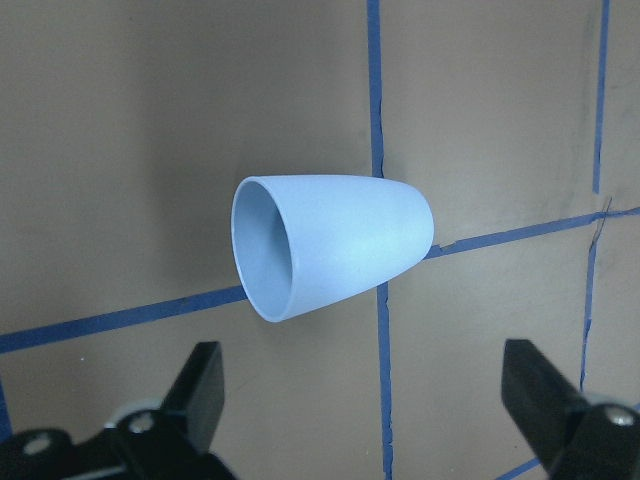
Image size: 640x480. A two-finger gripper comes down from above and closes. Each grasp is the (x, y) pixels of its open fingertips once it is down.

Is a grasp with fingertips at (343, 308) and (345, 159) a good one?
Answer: Yes

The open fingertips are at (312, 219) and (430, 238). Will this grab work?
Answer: No

